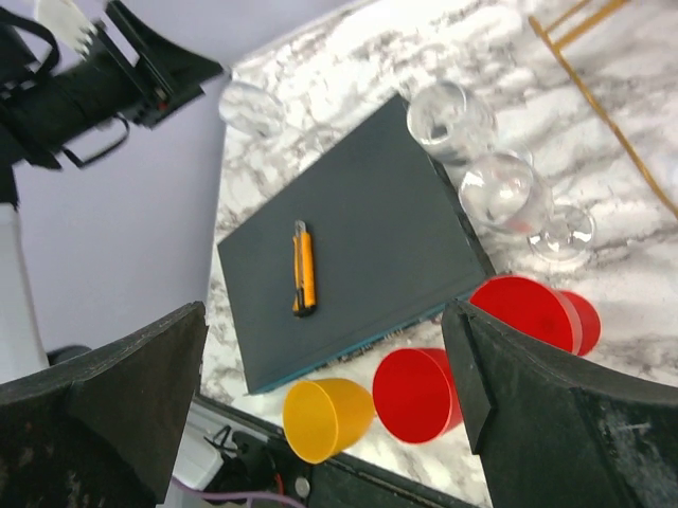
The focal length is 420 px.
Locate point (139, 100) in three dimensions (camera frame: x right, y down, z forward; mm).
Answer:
(-208, -161, 422)

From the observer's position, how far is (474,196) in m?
0.306

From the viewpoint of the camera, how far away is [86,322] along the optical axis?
73.9cm

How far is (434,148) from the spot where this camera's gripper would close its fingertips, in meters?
0.271

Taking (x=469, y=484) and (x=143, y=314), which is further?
(x=143, y=314)

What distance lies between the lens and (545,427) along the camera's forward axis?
0.077 m

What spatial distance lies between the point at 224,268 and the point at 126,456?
701 millimetres

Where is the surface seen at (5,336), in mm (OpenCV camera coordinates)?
(-301, 71, 367)

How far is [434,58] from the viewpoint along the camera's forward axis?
58.1 cm

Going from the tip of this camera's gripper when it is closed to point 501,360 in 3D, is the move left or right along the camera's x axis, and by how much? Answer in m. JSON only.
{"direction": "right", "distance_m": 0.043}

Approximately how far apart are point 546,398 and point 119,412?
8.9 centimetres

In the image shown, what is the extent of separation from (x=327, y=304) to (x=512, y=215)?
1.171 feet

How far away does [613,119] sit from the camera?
433 mm

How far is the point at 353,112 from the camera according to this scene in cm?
66.9

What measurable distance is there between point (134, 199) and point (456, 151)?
659 millimetres

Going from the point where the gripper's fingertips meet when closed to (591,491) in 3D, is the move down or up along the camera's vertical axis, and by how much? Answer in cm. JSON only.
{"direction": "down", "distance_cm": 1.8}

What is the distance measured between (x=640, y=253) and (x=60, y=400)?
18.97 inches

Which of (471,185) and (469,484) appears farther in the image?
(469,484)

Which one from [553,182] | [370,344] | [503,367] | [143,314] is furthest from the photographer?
[143,314]

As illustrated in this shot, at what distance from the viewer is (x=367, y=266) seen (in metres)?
0.565

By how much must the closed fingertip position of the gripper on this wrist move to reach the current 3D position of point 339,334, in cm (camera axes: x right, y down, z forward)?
(0.2, 9.0, 43.4)

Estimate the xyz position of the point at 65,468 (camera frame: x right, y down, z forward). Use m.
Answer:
(-0.050, 0.038, 0.074)

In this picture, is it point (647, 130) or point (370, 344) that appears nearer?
point (647, 130)

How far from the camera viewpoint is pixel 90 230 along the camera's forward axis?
741mm

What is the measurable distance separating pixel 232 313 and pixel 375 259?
0.319 meters

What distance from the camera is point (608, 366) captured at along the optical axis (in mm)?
414

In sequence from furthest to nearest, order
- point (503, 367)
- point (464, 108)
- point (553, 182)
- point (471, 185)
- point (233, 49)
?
point (233, 49) → point (553, 182) → point (464, 108) → point (471, 185) → point (503, 367)
